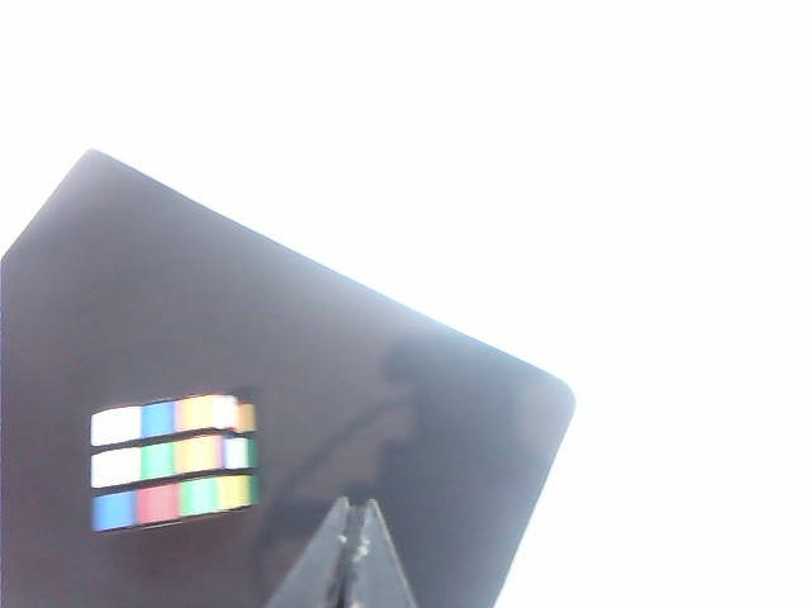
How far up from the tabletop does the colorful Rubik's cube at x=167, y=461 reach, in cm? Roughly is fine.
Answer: 6
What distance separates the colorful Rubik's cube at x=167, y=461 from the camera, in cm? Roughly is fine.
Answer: 27
